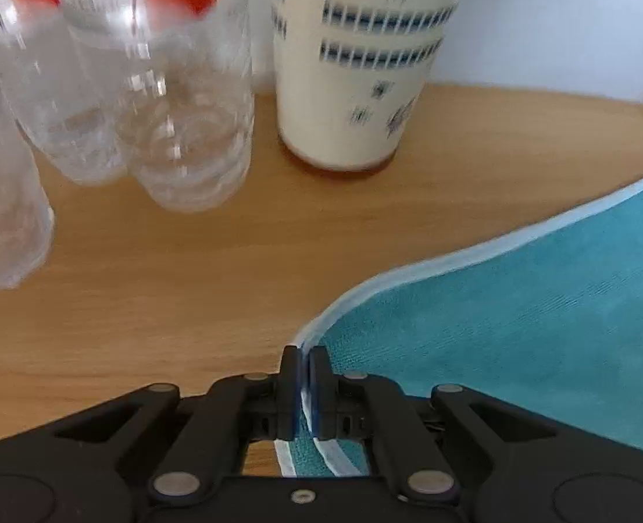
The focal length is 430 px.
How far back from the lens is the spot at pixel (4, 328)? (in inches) 6.3in
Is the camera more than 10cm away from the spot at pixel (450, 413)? nope
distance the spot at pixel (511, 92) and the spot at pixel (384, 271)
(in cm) 16.5cm
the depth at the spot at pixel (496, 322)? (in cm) 17.4cm
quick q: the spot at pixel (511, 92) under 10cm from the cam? nope
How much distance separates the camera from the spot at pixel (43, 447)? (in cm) 6.0cm
